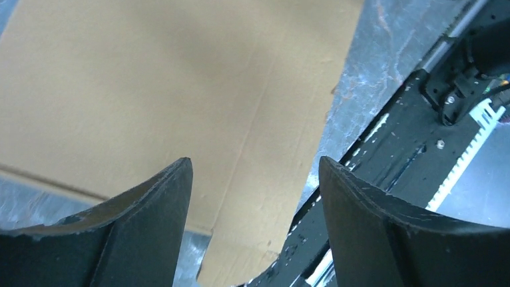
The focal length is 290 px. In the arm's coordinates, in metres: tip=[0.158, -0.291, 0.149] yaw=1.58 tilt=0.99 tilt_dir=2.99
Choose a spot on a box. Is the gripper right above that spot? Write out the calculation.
Box: at (162, 64)
Where the gripper would land: (232, 160)
Offset right in the image ≈ -0.052 m
Offset up in the image ≈ 0.072 m
Image right, in the arm's axes = (cos(yaw), sin(yaw)) = (cos(1.58), sin(1.58)) = (-0.009, 1.000)
Image up, in the arm's axes = (-sin(yaw), cos(yaw)) = (-1.000, -0.009)
Move = offset right × image right + offset up × image up = -0.052 × (-0.009, 1.000) + 0.072 × (-1.000, -0.009) = (-0.072, -0.053) m
Target = tip + move = (0.158, -0.291) + (-0.072, -0.053) = (0.086, -0.344) m
Length of the move = √((-0.072)² + (-0.053)²) = 0.089 m
Lined up (within 0.02 m)? 0.089 ≥ 0.02, so no
